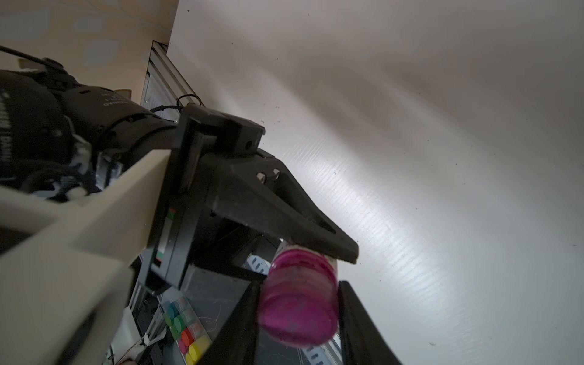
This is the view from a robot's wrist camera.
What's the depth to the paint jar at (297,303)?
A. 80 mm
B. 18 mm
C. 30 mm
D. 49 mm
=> A
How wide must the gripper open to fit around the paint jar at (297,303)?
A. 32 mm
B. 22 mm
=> A
